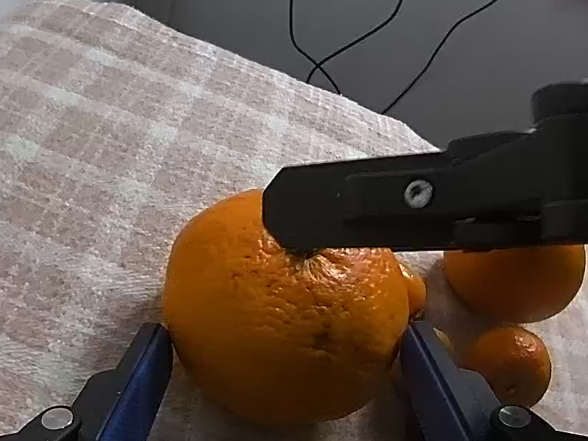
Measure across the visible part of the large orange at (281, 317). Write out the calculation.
Physical size ~ 6.3 cm
Endpoints: (168, 265), (389, 367)
Size in the image = sqrt((389 - 168)**2 + (367 - 265)**2) = 243 px
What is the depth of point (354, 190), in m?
0.078
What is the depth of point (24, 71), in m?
0.186
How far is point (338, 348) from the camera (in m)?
0.098
